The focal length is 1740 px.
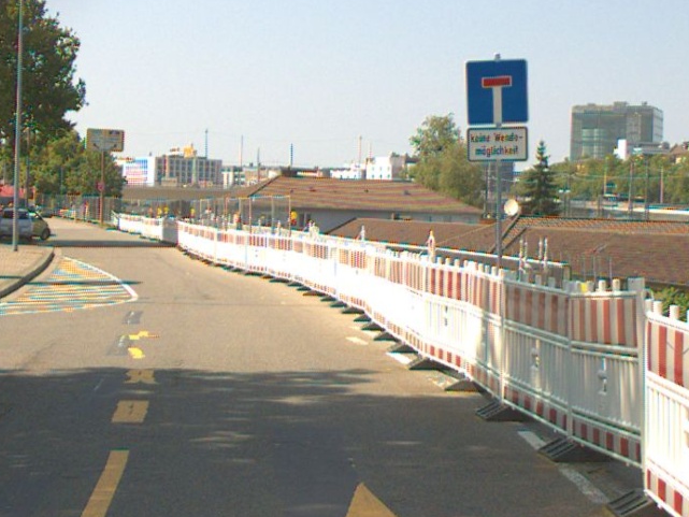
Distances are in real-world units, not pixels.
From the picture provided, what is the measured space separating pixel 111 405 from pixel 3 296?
20278 mm

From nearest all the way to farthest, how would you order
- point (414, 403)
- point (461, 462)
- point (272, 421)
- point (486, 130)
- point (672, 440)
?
point (672, 440) → point (461, 462) → point (272, 421) → point (414, 403) → point (486, 130)

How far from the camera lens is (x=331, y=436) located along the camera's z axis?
12.5 m

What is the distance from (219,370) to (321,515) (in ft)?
27.5

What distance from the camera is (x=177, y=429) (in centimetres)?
1264

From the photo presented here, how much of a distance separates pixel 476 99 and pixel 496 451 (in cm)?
577

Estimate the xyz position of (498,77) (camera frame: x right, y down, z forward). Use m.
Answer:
(1.49, -1.68, 16.87)

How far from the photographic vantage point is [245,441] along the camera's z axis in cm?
1205

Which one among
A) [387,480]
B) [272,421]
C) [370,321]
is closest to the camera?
[387,480]

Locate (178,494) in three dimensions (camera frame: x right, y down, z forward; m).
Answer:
(-0.93, 1.27, 9.74)

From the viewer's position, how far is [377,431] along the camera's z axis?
12.7 metres

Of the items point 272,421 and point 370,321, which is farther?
point 370,321

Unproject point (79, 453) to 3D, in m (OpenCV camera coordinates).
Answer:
(-1.76, 1.23, 11.50)

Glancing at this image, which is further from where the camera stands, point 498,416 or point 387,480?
point 498,416

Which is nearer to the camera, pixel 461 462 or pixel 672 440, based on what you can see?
pixel 672 440

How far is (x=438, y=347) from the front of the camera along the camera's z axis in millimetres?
17334

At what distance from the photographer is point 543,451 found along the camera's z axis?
11679mm

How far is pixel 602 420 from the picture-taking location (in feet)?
34.9

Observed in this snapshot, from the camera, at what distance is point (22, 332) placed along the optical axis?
23.1 m

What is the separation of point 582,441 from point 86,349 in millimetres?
9867

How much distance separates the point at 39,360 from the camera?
18.6 meters

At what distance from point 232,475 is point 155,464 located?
2.42 ft

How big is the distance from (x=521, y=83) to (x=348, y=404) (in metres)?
4.10
